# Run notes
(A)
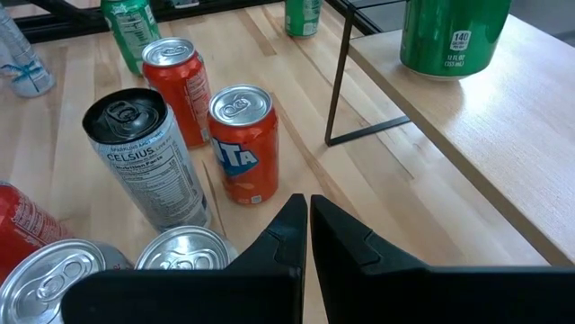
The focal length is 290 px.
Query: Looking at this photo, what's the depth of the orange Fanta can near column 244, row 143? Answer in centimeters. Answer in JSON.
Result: {"answer_cm": 24.7}
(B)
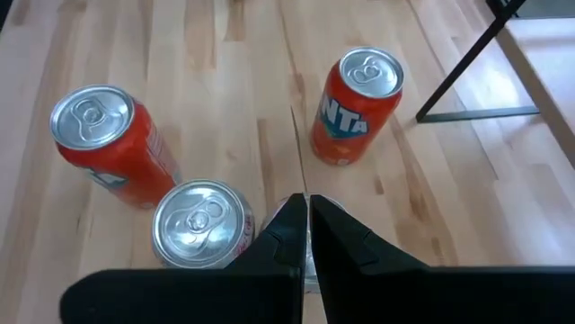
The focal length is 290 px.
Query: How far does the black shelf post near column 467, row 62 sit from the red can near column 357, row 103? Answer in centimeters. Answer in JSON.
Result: {"answer_cm": 13.6}
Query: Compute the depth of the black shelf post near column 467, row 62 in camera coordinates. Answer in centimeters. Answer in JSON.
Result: {"answer_cm": 27.8}
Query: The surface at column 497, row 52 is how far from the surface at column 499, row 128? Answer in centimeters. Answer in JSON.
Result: {"answer_cm": 14.2}
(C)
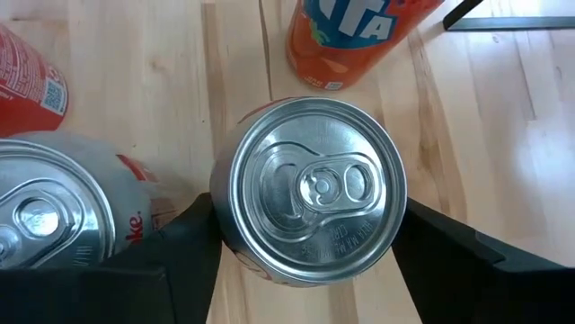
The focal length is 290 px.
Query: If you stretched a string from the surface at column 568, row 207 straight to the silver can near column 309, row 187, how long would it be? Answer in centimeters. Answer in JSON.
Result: {"answer_cm": 28.7}
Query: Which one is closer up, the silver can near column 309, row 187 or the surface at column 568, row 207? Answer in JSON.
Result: {"answer": "silver can near column 309, row 187"}
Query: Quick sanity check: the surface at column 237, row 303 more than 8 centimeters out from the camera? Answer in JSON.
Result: {"answer": true}
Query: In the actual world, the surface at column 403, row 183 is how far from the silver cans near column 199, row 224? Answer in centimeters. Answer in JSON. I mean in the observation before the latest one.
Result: {"answer_cm": 24.2}
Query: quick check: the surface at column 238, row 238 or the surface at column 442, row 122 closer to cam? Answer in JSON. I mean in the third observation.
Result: {"answer": "surface at column 238, row 238"}
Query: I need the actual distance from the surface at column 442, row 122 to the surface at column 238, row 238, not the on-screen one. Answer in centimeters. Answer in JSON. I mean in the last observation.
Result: {"answer_cm": 21.6}
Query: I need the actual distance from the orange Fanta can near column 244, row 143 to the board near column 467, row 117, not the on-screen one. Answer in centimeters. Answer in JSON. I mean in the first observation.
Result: {"answer_cm": 17.2}
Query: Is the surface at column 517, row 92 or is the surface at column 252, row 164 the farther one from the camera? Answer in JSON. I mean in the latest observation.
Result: {"answer": "surface at column 517, row 92"}
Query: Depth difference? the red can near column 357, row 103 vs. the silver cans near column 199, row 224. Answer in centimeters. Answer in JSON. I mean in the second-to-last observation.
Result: {"answer_cm": 5.8}
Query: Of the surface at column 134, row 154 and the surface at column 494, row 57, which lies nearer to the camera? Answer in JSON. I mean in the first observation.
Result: {"answer": "surface at column 134, row 154"}
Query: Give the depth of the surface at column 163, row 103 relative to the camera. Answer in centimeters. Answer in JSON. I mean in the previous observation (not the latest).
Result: {"answer_cm": 35.1}
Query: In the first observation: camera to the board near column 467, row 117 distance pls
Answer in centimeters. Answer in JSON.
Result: {"answer_cm": 21.2}
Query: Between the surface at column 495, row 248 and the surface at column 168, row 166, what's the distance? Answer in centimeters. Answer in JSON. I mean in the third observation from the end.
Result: {"answer_cm": 32.7}
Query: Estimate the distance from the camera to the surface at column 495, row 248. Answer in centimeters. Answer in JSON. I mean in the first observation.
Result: {"answer_cm": 30.1}
